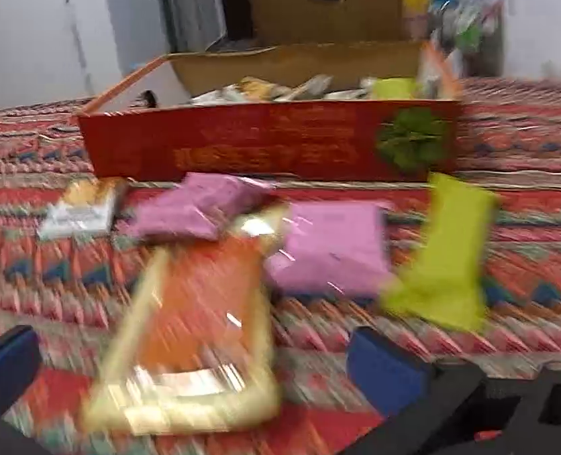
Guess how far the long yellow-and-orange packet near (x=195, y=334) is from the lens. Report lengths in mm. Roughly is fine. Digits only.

246

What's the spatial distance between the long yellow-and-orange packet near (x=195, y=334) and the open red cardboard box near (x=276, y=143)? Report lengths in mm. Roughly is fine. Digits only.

195

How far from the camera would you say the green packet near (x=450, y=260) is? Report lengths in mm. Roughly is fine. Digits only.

275

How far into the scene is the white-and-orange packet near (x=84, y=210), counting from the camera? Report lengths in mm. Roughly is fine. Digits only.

386

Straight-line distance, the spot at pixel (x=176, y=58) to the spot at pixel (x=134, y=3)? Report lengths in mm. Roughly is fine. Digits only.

2691

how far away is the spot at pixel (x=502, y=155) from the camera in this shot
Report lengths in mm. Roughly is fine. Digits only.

425

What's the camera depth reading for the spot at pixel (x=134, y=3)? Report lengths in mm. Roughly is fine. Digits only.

2866

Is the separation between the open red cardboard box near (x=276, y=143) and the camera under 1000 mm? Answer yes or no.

Yes

